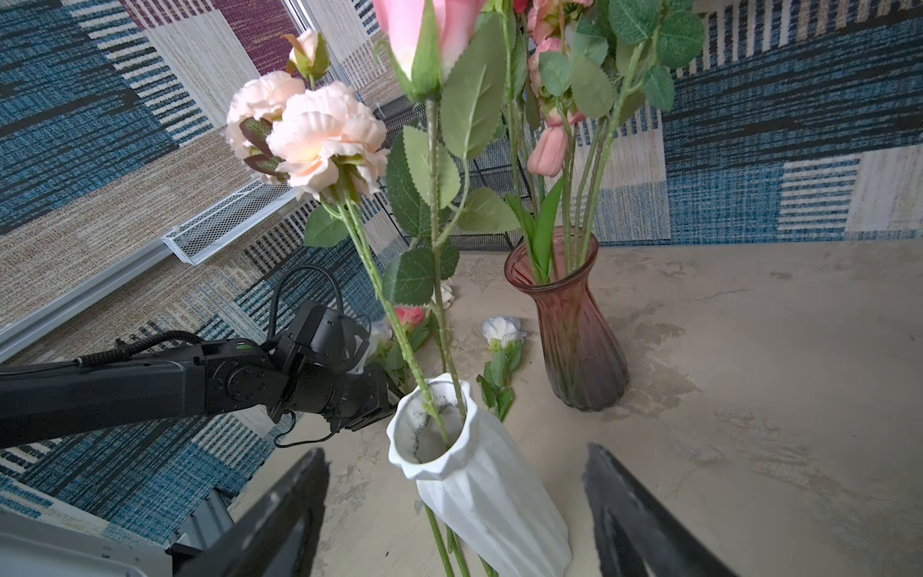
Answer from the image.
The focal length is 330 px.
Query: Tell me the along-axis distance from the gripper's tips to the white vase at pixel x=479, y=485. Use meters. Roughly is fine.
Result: 0.08 meters.
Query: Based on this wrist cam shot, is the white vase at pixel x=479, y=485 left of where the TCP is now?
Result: Nope.
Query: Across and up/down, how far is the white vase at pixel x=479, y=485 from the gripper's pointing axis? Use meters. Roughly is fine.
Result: Right by 0.02 meters, down by 0.12 meters.
